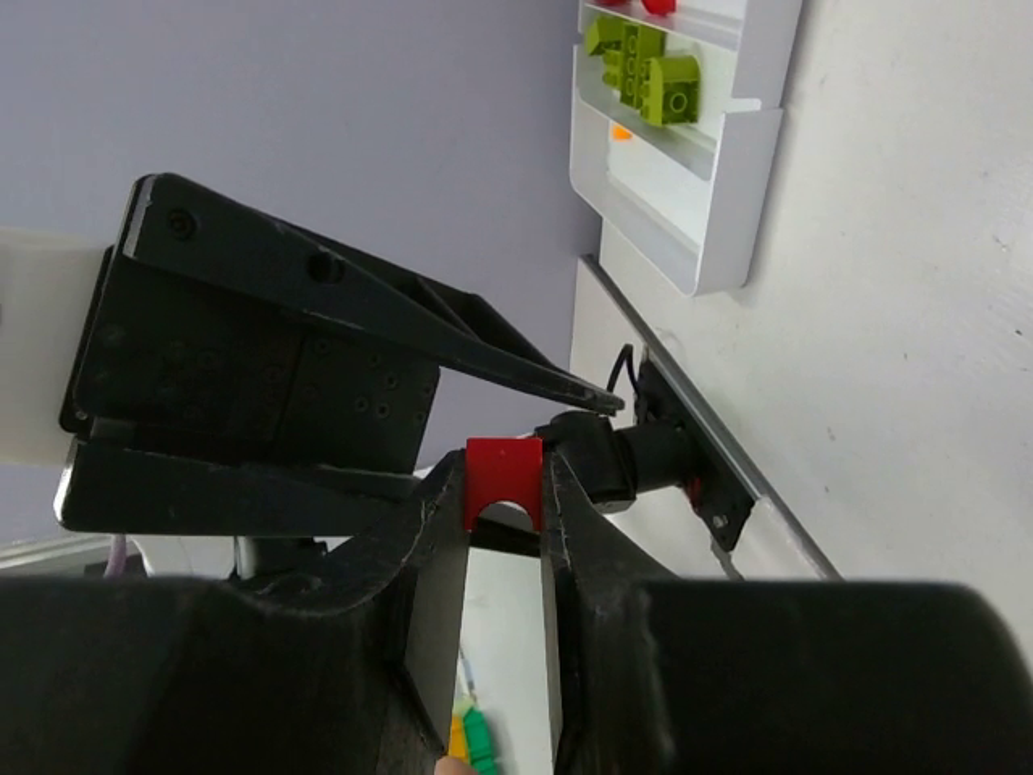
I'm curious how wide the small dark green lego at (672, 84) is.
3.9 centimetres
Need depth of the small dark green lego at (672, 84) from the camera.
46.8 centimetres
